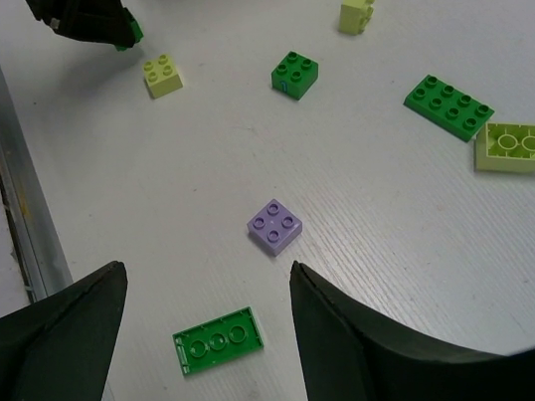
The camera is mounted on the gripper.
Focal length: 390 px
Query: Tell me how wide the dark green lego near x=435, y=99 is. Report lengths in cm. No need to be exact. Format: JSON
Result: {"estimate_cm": 3}
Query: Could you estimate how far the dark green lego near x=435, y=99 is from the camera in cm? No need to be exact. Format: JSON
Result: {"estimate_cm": 33}
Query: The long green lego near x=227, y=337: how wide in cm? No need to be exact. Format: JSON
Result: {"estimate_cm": 3}
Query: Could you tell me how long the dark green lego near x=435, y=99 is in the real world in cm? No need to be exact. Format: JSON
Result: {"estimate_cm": 6}
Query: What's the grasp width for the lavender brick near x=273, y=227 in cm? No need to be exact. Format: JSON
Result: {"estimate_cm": 4}
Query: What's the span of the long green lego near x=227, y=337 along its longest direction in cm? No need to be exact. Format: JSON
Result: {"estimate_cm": 6}
